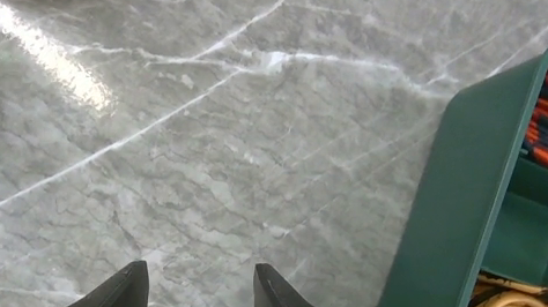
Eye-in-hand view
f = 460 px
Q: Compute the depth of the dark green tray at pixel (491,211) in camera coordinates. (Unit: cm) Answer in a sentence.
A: Along the camera's viewing axis, the dark green tray at pixel (491,211) is 20.9 cm out.
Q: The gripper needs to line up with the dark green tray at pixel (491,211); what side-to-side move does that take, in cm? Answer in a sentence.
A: The left-right offset of the dark green tray at pixel (491,211) with respect to the end effector is 13.3 cm to the right.
